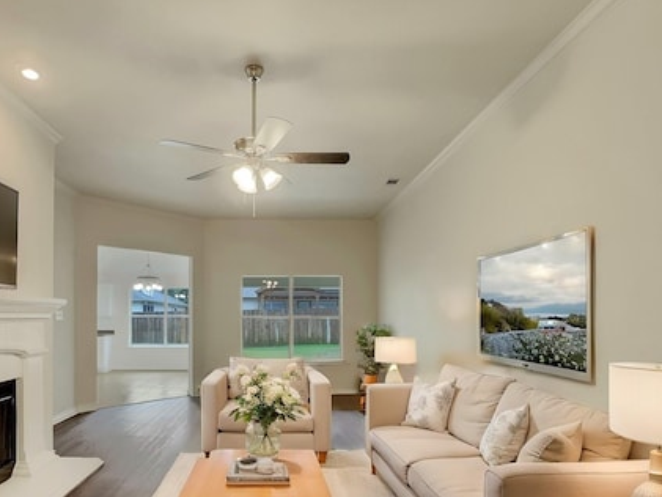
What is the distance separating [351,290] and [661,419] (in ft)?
20.8

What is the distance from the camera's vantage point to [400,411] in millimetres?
3974

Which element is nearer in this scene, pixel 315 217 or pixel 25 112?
pixel 25 112

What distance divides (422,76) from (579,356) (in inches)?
80.4

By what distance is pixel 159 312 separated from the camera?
36.5 feet

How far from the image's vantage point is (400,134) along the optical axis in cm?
450

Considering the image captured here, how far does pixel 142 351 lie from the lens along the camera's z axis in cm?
1069

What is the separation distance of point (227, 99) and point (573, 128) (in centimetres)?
228

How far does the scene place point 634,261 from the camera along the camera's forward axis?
8.20 feet

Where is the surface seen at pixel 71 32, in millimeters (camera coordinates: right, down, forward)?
(-1490, -1226, 2694)

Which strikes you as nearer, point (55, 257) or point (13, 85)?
point (13, 85)

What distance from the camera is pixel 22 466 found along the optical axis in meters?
3.36

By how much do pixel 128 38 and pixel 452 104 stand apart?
239 cm

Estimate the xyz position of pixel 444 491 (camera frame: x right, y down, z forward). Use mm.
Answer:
(569, 1242, 2382)

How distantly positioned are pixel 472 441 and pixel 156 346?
920cm

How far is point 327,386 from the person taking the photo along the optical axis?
4260mm

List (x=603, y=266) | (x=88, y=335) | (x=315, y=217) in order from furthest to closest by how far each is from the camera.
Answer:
(x=315, y=217) > (x=88, y=335) > (x=603, y=266)

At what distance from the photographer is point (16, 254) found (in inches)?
134

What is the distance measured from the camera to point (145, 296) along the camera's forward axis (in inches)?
438

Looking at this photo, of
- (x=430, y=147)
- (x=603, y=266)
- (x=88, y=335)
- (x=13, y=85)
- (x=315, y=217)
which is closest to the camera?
(x=603, y=266)

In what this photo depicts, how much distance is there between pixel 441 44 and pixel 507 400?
2.24 m

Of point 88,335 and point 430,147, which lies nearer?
point 430,147

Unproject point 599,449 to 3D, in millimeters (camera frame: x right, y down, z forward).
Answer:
(1247, 951, 2302)
